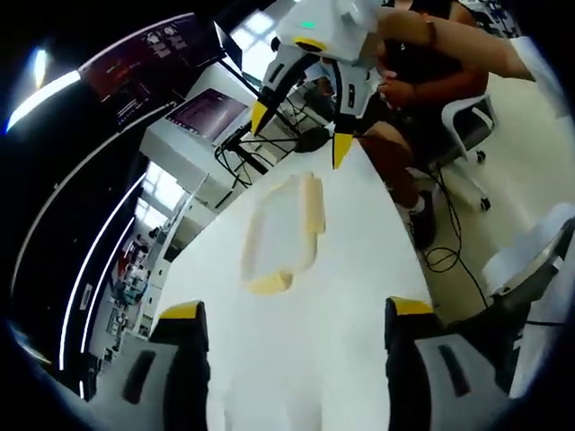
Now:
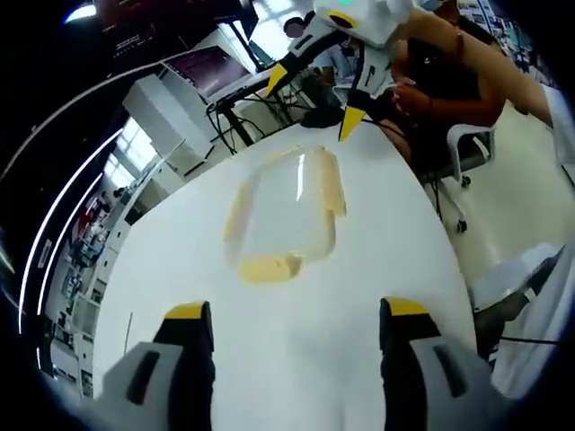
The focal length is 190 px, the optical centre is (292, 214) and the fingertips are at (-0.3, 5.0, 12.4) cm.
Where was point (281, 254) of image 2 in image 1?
[277, 271]
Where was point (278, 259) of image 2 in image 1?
[274, 275]
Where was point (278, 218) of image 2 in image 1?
[277, 243]
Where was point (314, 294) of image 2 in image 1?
[301, 300]
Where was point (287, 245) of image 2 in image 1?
[282, 265]
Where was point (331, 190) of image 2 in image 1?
[313, 215]
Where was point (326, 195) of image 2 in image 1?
[310, 219]
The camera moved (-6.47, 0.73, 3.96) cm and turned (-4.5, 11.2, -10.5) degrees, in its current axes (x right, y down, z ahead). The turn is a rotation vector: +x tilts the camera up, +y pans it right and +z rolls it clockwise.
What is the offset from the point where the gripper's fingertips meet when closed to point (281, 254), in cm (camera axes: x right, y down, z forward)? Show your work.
Match in image 1: (277, 271)
Lens distortion: small
With the camera's turn undone = (277, 271) rotated by (4.5, -11.2, 10.5) degrees = (230, 250)
Shift in x = 230 − 281 = -51 px
Pixels from centre = 230 − 292 = -62 px
Depth = (focal length × move right − pixels from centre × move ahead) / shift = (190 × (-6.47) − (-62) × 3.96) / (-51) = (-1229.3 − (-245.52)) / (-51) = -983.78 / (-51) = 19.3 cm
Right of the camera = (x − centre x) × depth / focal length = (281 − 292) × 19.3 / 190 = -1.1 cm
Down from the camera = (y − centre y) × depth / focal length = (254 − 214) × 19.3 / 190 = 4.1 cm
From the fingertips = (right, down, depth) − fingertips = (-1.1, 4.1, 19.3) − (-0.3, 5.0, 12.4) = (-0.8, -0.9, 6.9) cm
Between the fingers? no
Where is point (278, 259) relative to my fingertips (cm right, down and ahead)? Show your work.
Match in image 1: (274, 275)
Lens distortion: small
With the camera's turn undone = (274, 275) rotated by (4.5, -11.2, 10.5) degrees = (226, 253)
Shift in x = 226 − 278 = -52 px
Pixels from centre = 226 − 292 = -66 px
Depth = (focal length × move right − pixels from centre × move ahead) / shift = (190 × (-6.47) − (-66) × 3.96) / (-52) = (-1229.3 − (-261.36)) / (-52) = -967.94 / (-52) = 18.6 cm
Right of the camera = (x − centre x) × depth / focal length = (278 − 292) × 18.6 / 190 = -1.4 cm
Down from the camera = (y − centre y) × depth / focal length = (259 − 214) × 18.6 / 190 = 4.4 cm
From the fingertips = (right, down, depth) − fingertips = (-1.4, 4.4, 18.6) − (-0.3, 5.0, 12.4) = (-1.1, -0.6, 6.2) cm
Between the fingers? no
